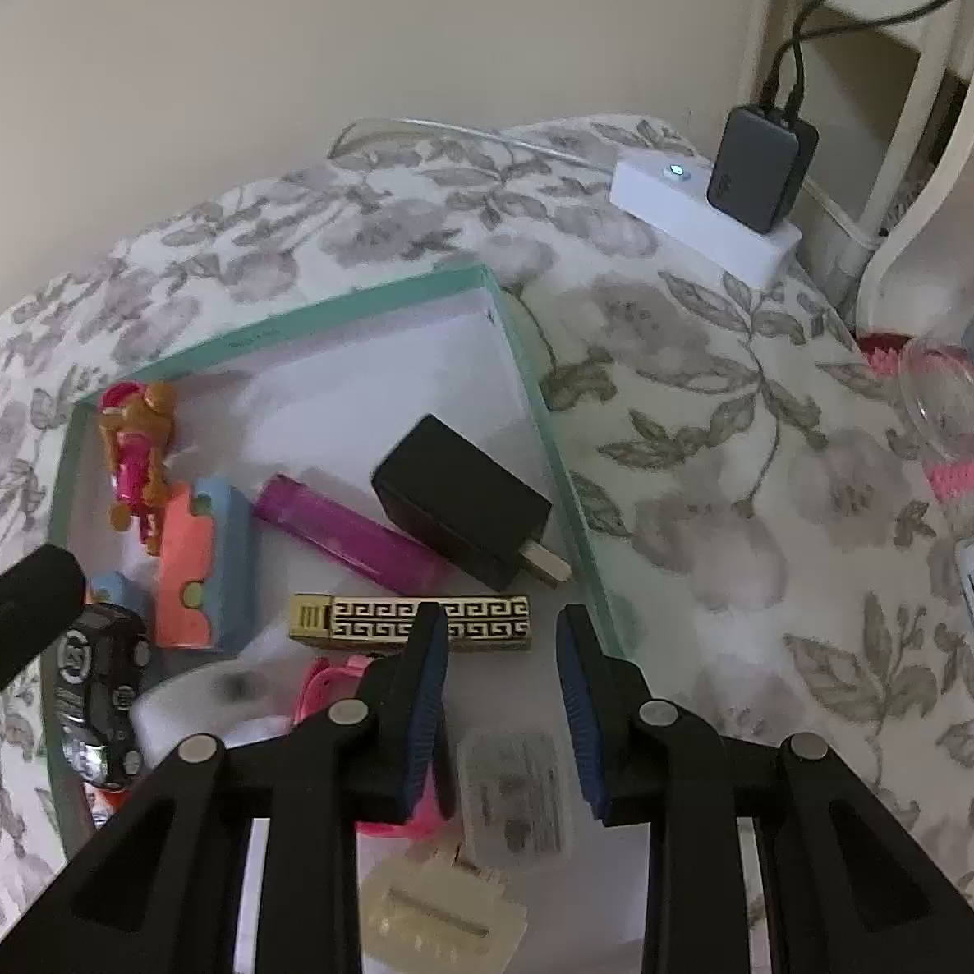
Cropping slivers off the image's lower edge, which object is lost sooner, the white watch or the purple lighter?
A. the white watch
B. the purple lighter
A
To slide the power strip away from the centre of the photo, which side of it should you push on, right or left?
A. right
B. left
B
If the white watch were pushed toward the right edge of the photo, would it get horizontally farther from the purple lighter?
A. no
B. yes
A
Looking from the camera, should the label 'the power strip is on the right of the purple lighter' be rejected?
A. yes
B. no
B
A list of the two items meant to run from left to right was accidentally written right to left. Which item heads that mistaken list, the white watch or the black charger?
A. the white watch
B. the black charger
B
